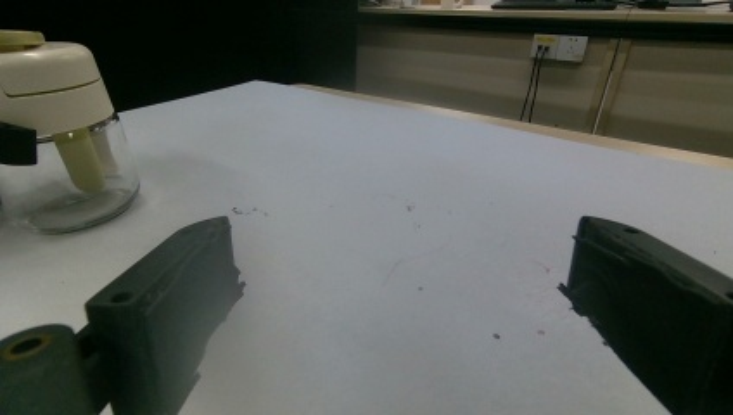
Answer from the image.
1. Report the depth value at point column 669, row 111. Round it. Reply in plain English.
Measured from the camera, point column 669, row 111 is 48 inches away.
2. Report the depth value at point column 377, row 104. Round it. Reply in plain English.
Measured from the camera, point column 377, row 104 is 21 inches away.
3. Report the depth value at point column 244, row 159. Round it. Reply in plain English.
Measured from the camera, point column 244, row 159 is 15 inches away.
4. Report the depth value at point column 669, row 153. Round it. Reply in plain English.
Measured from the camera, point column 669, row 153 is 16 inches away.
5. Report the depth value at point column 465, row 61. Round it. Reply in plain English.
Measured from the camera, point column 465, row 61 is 59 inches away.
